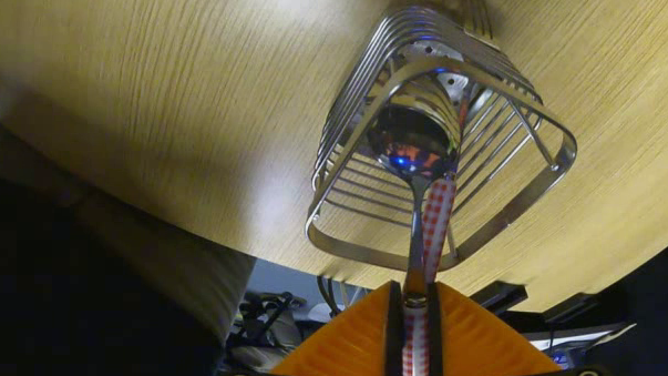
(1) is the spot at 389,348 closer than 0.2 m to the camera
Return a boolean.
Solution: True
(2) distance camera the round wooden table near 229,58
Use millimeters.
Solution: Around 196 mm.
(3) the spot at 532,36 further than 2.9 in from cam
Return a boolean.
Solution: True
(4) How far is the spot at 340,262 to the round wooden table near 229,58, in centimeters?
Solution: roughly 23.2 cm
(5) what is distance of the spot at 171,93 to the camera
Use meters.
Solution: The depth is 0.220 m.
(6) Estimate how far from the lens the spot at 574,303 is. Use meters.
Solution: Its depth is about 0.393 m.
